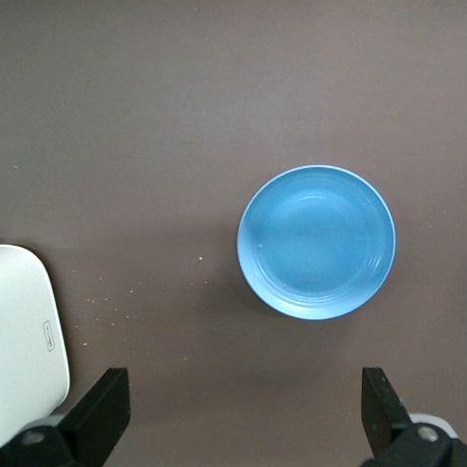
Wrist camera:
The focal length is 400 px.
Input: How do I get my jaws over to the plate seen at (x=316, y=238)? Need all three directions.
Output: 7cm right, 2cm up, 35cm forward.
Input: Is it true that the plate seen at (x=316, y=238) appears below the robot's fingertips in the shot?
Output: No.
